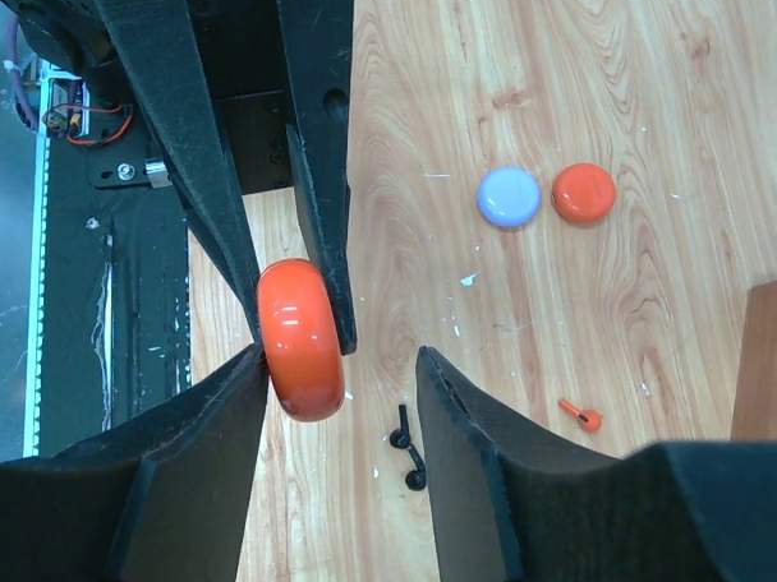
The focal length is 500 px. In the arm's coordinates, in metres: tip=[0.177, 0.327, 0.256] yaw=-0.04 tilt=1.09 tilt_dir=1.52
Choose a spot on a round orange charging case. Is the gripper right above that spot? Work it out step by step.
Round orange charging case: at (298, 328)
Going straight down, the gripper lands at: (342, 359)
Error right in the image ≈ -0.011 m
Error up in the image ≈ 0.008 m
Image right, in the arm's axes = (cos(yaw), sin(yaw)) = (cos(-0.04), sin(-0.04)) = (0.999, -0.040)
Image up, in the arm's axes = (-sin(yaw), cos(yaw)) = (0.040, 0.999)
Move = error right × image right + error up × image up = -0.011 × (0.999, -0.040) + 0.008 × (0.040, 0.999) = (-0.011, 0.008) m
Goal = tip + move = (0.177, 0.327) + (-0.011, 0.008) = (0.166, 0.335) m
Distance to move = √((-0.011)² + 0.008²) = 0.014 m
Lined up (within 0.02 m)? 0.014 < 0.02, so yes
